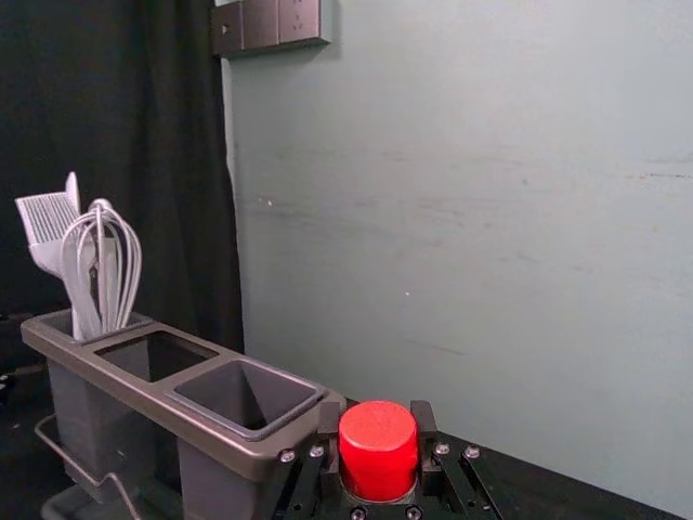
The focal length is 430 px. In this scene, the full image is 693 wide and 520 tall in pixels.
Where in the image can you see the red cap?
(378, 450)

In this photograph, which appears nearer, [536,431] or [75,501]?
[75,501]

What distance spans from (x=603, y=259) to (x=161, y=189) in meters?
0.798

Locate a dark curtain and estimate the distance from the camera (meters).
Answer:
(118, 108), 0.783 meters

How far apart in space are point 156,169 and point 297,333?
44.4 cm

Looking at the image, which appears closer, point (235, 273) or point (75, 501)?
point (75, 501)

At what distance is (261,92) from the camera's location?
0.849 metres

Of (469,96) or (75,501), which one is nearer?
(75,501)

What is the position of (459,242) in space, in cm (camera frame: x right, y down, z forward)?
(18.8, -3.1, 70.3)

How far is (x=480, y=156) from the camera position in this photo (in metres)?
0.657

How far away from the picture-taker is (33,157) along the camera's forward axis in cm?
71.8

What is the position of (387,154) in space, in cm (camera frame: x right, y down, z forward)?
(7.2, -18.4, 73.6)

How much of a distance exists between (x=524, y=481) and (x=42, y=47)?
0.910m

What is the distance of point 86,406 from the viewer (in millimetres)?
269

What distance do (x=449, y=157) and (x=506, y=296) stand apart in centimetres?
24.0

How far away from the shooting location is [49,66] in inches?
27.65

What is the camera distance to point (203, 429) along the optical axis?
0.597 ft

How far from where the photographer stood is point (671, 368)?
0.583 m

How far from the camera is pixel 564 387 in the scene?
0.664 meters
